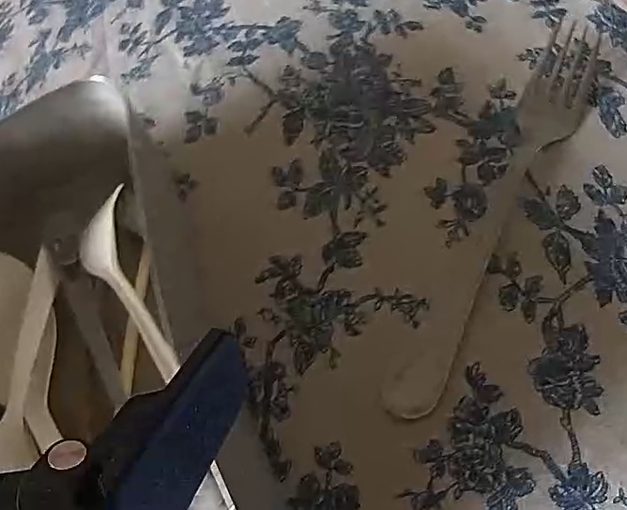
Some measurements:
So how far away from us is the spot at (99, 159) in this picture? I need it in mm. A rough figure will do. I'd estimate 242 millimeters.
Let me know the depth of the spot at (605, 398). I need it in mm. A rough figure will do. It's roughly 172 millimeters from the lens.
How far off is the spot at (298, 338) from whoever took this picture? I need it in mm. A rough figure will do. 207 millimeters, roughly.
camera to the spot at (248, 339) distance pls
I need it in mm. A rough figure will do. Roughly 212 millimeters from the viewpoint.
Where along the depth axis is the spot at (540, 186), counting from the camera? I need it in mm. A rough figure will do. The spot at (540, 186) sits about 209 millimeters away.
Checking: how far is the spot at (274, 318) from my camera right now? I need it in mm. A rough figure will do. Depth: 212 millimeters.
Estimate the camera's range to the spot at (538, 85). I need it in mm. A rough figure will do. Depth: 228 millimeters.
